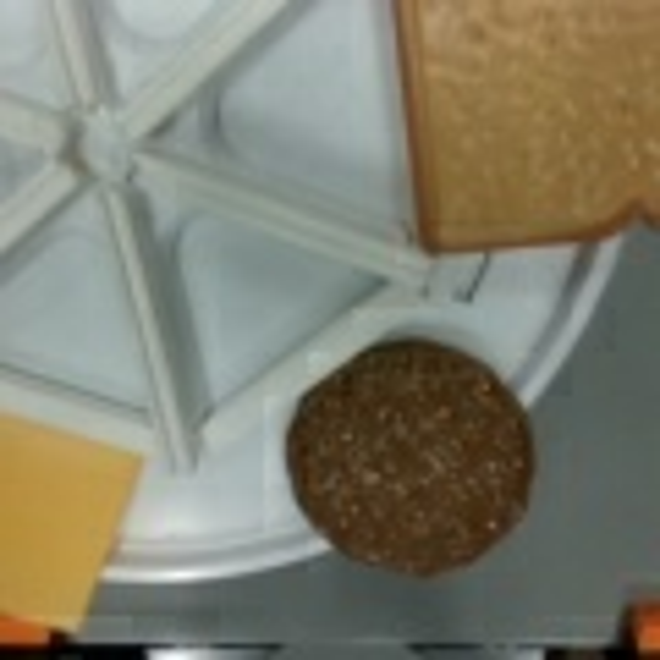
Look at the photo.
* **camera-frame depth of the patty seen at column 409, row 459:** 9.7 inches
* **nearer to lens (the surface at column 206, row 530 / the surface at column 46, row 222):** the surface at column 46, row 222
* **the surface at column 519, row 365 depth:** 9.7 inches
